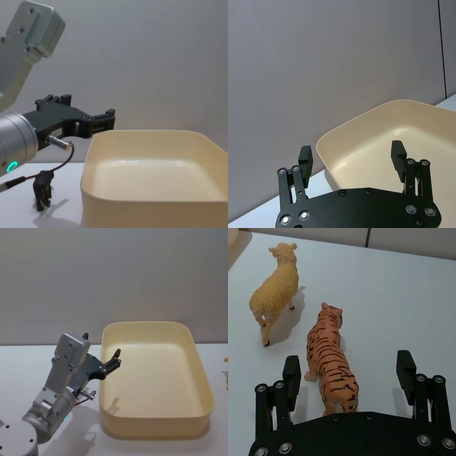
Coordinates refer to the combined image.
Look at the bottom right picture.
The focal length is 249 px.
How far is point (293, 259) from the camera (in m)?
0.245
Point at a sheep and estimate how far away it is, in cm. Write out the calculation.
Position in the image: (277, 290)
Endpoints: (259, 286), (292, 299)
Apparent span = sqrt((292 - 259)^2 + (299 - 286)^2) = 35 px
True span ≈ 3.2 cm
Distance from the camera = focal length * true span / apparent span = 249 * 3.2 / 35 = 22.8 cm
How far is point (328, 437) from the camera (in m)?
0.104
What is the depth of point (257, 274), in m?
0.315
